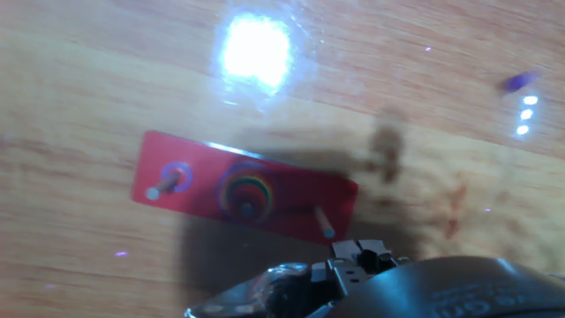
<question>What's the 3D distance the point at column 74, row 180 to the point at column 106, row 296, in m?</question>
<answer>About 0.115 metres.</answer>
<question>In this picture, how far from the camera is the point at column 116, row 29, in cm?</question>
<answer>About 34.6 centimetres.</answer>
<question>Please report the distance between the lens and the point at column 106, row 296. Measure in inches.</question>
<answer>About 15.1 inches.</answer>
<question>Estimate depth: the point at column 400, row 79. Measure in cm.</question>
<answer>About 35.3 centimetres.</answer>
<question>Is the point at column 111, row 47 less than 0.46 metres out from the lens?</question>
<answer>Yes.</answer>
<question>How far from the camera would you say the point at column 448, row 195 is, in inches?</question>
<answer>About 14.5 inches.</answer>
